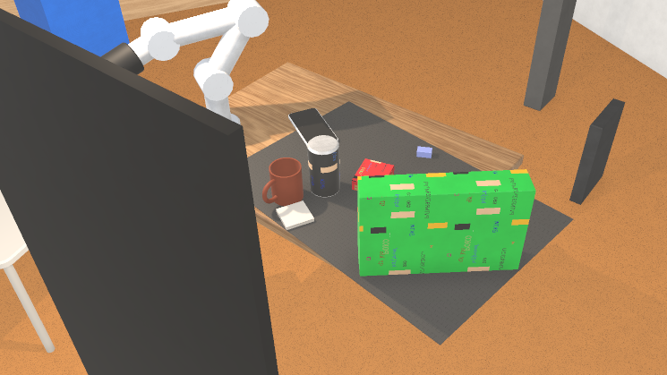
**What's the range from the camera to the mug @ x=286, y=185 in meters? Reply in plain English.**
Close to 1.30 m.

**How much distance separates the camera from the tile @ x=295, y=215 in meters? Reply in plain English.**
1.30 m.

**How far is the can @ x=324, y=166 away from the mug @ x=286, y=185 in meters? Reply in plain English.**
My estimate is 0.09 m.

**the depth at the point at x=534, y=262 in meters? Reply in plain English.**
That's 2.46 m.

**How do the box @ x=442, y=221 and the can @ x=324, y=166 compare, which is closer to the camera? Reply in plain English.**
The box is in front.

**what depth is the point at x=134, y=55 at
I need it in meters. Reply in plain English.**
Looks like 1.36 m.

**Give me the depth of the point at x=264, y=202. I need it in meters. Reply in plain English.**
Its depth is about 1.35 m.

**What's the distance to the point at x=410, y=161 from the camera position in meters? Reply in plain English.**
That's 1.44 m.

